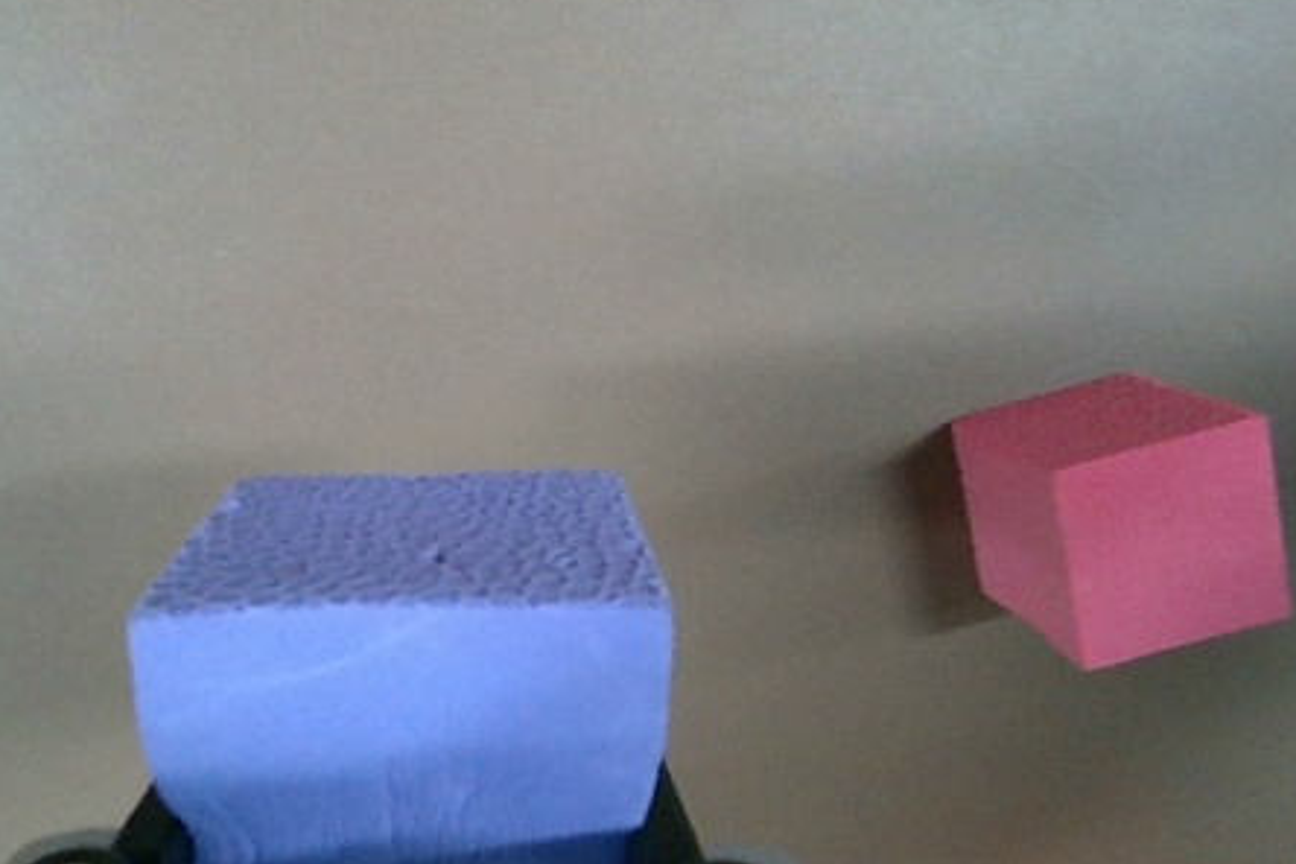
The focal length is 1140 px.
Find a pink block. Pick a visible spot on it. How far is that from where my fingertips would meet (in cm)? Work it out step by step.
Where the fingertips would meet: at (422, 817), depth ≈ 16.4 cm
Pink block: at (1122, 509), depth ≈ 29.9 cm
Ahead = object depth - fingertip depth = 29.9 - 16.4 = 13.5 cm
Right of the fingertips ≈ 17.8 cm
Down from the fingertips ≈ -3.0 cm
Distance = sqrt(ahead^2 + right^2 + down^2) = sqrt(13.5^2 + 17.8^2 + (-3.0)^2) = 22.5 cm
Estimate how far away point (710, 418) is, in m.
0.349
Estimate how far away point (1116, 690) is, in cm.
37.3
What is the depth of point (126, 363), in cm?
33.7
